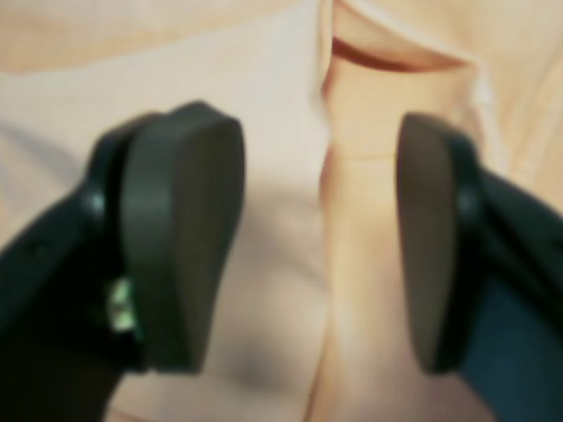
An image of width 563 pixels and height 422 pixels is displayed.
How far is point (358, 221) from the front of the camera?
0.191 metres

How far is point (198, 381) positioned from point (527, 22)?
14.8 cm

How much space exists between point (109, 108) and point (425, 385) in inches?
5.17

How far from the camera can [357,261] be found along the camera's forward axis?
0.623ft

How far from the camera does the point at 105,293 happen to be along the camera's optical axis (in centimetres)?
9.1

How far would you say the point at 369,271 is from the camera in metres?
0.189

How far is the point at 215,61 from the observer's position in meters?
0.193

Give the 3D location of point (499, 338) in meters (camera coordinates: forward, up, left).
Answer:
(0.084, -0.018, -0.030)

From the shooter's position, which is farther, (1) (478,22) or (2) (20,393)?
(1) (478,22)

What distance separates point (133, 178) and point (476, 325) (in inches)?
2.14

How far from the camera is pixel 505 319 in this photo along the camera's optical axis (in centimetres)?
8.2

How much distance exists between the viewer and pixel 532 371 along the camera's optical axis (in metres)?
0.076

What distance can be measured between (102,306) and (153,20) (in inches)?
6.09

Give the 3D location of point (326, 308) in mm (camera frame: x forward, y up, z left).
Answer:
(186, -29, -14)

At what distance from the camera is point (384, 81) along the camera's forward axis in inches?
7.62

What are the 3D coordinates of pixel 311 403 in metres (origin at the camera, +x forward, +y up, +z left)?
(0.185, -0.057, -0.009)

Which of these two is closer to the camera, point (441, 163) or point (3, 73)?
point (441, 163)

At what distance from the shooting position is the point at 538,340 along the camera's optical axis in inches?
2.93

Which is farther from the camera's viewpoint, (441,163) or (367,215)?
(367,215)

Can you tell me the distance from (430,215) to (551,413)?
3.7cm

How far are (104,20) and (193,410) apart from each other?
0.464 ft
